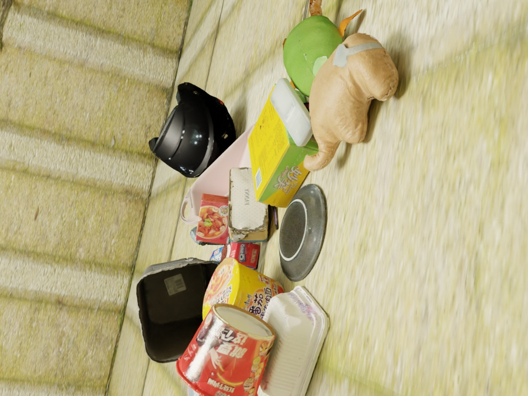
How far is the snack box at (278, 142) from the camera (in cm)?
101.6
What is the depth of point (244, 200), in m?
1.057
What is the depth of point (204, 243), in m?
1.234
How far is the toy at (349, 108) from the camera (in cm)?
78.9
